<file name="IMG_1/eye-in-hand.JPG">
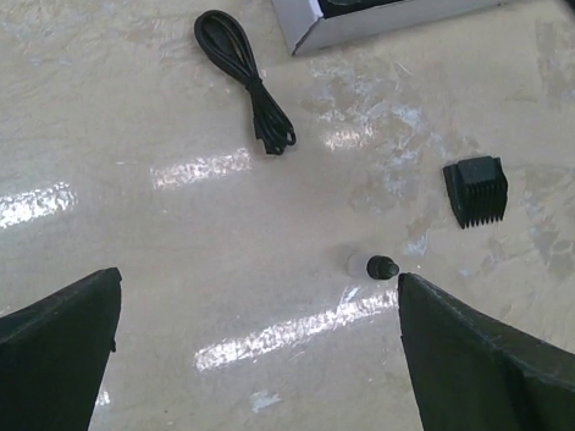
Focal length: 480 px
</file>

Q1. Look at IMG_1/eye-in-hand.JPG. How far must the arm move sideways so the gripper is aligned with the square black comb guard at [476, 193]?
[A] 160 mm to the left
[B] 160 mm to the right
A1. B

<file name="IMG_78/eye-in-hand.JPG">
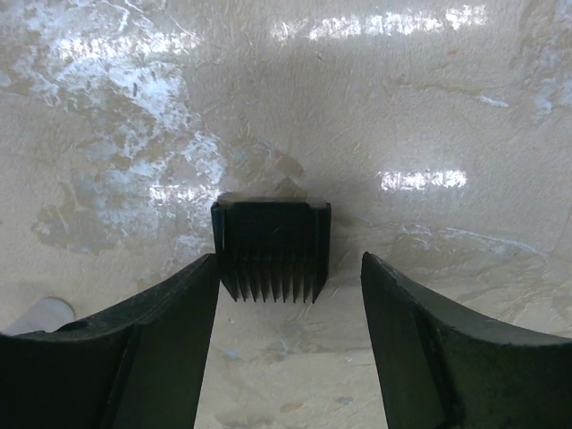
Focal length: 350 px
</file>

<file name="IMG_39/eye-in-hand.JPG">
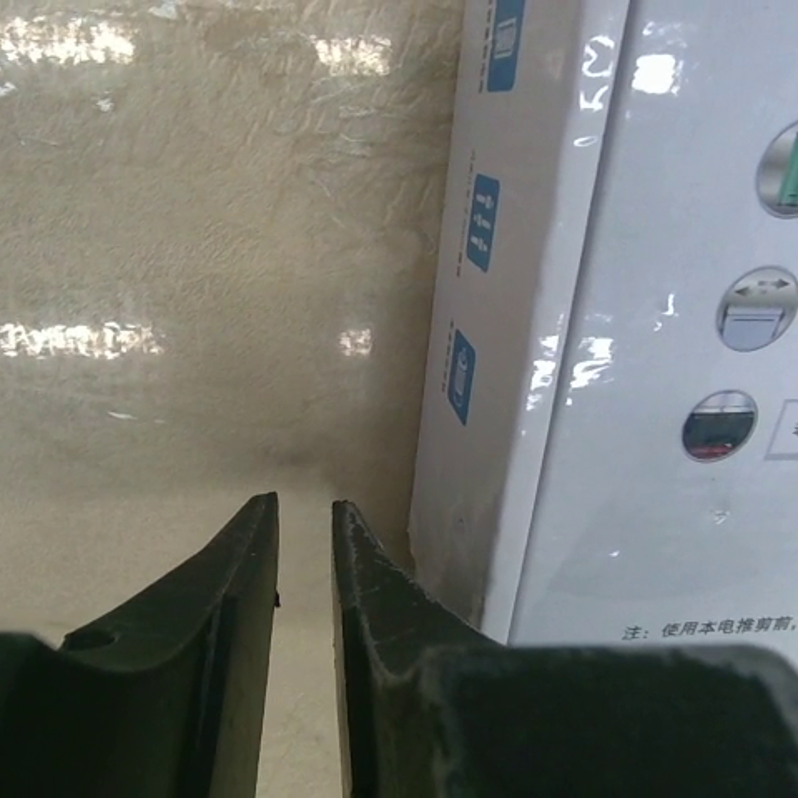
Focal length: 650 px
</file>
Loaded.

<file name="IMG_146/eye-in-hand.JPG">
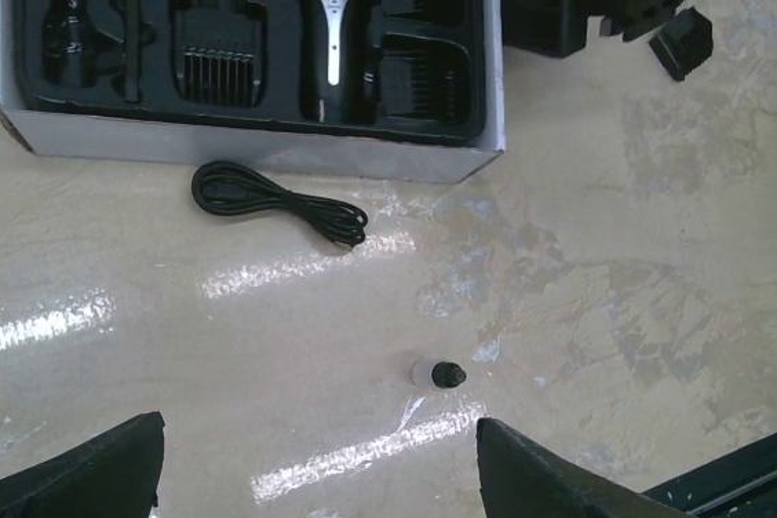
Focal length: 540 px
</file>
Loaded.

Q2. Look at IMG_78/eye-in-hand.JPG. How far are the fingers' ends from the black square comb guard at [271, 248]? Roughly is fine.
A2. 10 mm

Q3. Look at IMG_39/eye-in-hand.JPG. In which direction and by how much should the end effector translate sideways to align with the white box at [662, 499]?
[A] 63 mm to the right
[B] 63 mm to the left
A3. A

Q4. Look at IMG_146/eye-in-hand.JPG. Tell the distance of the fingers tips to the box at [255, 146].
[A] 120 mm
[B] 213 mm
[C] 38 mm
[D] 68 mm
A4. B

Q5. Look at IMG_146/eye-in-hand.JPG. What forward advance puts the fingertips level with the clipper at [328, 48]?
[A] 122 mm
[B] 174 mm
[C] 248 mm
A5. C

